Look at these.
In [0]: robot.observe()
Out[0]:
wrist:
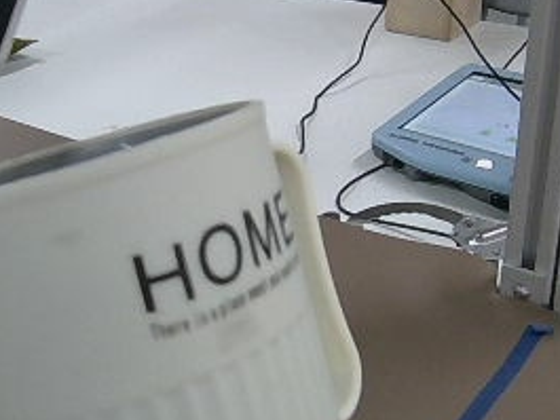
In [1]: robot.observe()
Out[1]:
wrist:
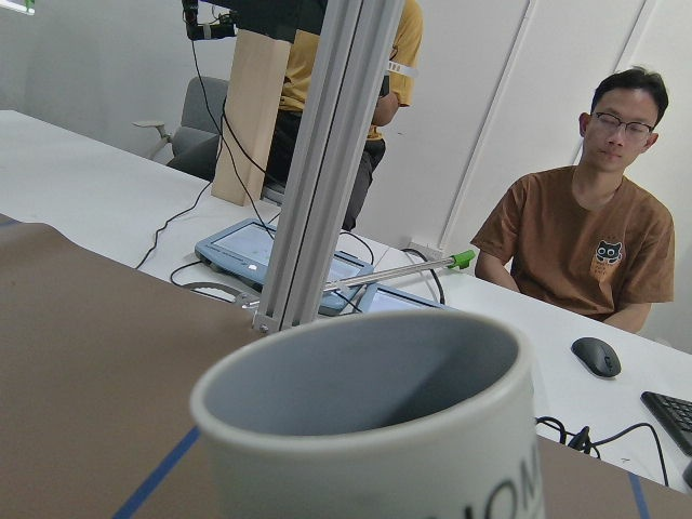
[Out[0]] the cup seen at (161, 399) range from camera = 8 in
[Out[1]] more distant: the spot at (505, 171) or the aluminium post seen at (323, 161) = the spot at (505, 171)
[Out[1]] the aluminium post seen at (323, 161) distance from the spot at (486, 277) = 43 in
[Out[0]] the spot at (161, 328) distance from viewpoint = 8 in
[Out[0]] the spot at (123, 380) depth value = 8 in
